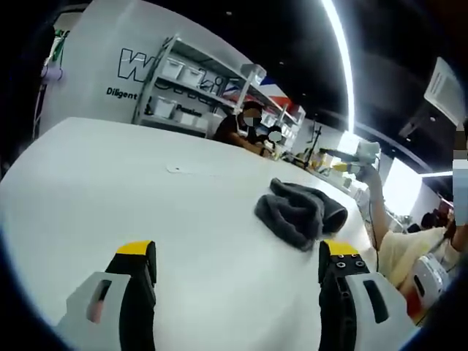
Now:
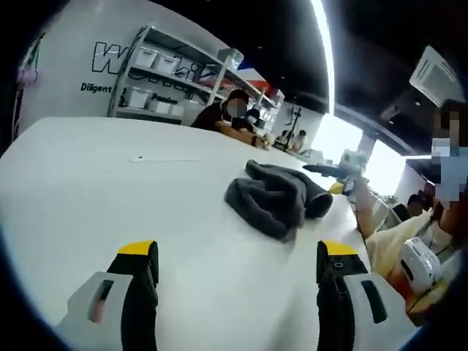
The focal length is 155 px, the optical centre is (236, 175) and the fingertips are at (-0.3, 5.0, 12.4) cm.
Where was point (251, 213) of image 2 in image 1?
[277, 226]
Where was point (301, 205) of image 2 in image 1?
[319, 219]
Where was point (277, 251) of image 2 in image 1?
[297, 259]
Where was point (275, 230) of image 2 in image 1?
[297, 241]
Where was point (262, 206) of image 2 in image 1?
[287, 220]
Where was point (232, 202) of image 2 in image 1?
[261, 216]
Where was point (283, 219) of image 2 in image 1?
[304, 231]
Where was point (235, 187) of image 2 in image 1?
[263, 203]
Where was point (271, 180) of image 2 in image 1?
[294, 197]
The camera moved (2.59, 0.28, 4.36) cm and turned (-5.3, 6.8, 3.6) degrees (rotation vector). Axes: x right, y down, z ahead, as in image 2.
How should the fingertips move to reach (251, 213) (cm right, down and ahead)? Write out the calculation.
Same point in image 1: (277, 226)
Lens distortion: small
With the camera's turn undone = (277, 226) rotated by (5.3, -6.8, -3.6) degrees = (260, 208)
Parallax in x = 260 - 251 = 9 px, too small to triangulate
Estimated depth ≈ 25.0 cm
Right of the camera ≈ 2.4 cm
Down from the camera ≈ 6.3 cm
Offset = (right, down, depth) - fingertips = (2.4, 6.3, 25.0) - (-0.3, 5.0, 12.4) = (2.7, 1.3, 12.6) cm
Would closing now pinch that exact spot? no
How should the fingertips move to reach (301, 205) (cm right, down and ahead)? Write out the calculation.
Same point in image 1: (319, 219)
Lens distortion: too large to triangulate
Estimated depth ≈ 22.0 cm
Right of the camera ≈ 9.9 cm
Down from the camera ≈ 4.5 cm
Offset = (right, down, depth) - fingertips = (9.9, 4.5, 22.0) - (-0.3, 5.0, 12.4) = (10.2, -0.5, 9.6) cm
Would closing now pinch that exact spot? no
